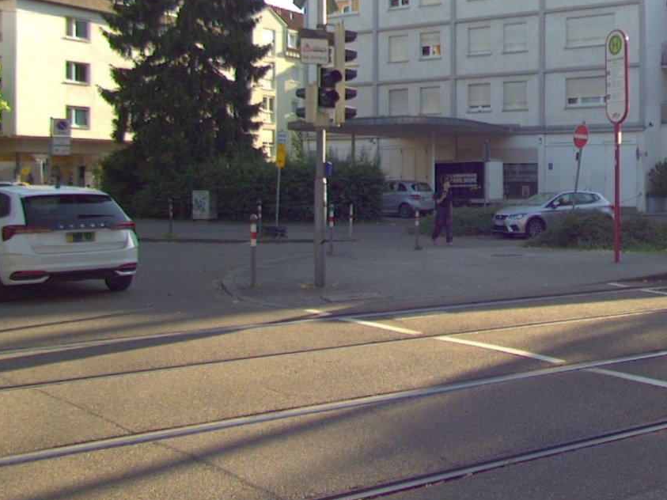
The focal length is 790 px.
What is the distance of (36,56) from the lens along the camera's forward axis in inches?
2058

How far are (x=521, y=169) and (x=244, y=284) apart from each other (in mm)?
29376

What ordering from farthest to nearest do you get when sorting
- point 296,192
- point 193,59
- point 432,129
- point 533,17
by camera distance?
1. point 533,17
2. point 432,129
3. point 193,59
4. point 296,192

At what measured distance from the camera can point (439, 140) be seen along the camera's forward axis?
41.9 m

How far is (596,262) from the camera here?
13.8 m

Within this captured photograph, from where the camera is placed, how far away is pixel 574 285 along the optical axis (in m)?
10.8

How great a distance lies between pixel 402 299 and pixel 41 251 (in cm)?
438

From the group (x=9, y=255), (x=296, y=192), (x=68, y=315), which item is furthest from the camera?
(x=296, y=192)

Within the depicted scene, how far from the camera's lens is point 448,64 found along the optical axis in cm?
4126

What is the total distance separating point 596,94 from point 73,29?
34.8m

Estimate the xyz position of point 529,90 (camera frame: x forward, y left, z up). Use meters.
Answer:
(38.17, -9.77, 7.72)

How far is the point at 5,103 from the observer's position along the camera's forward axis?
172ft

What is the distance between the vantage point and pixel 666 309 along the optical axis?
351 inches

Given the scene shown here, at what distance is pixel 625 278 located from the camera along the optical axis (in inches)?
441

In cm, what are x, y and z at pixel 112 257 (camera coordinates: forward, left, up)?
(1085, 272, -6)

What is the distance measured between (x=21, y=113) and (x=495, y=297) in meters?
47.5

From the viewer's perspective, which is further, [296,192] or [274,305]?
[296,192]

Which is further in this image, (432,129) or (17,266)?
(432,129)

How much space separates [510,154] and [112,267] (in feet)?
102

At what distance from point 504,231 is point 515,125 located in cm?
1720

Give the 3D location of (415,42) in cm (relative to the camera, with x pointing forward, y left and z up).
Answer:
(4252, -445, 1102)

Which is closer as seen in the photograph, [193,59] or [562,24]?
[193,59]

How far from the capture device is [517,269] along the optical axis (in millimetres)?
13231
